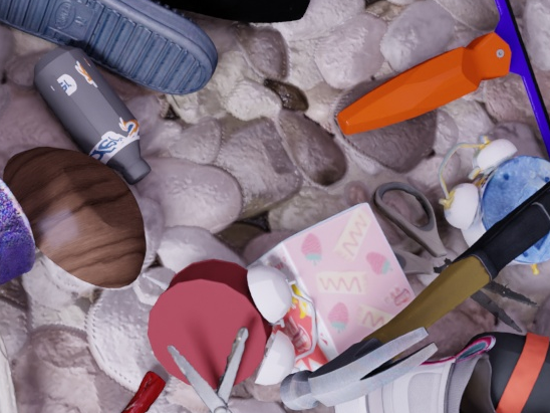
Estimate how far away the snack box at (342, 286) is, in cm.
68.3
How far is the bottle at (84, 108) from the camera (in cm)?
67.9
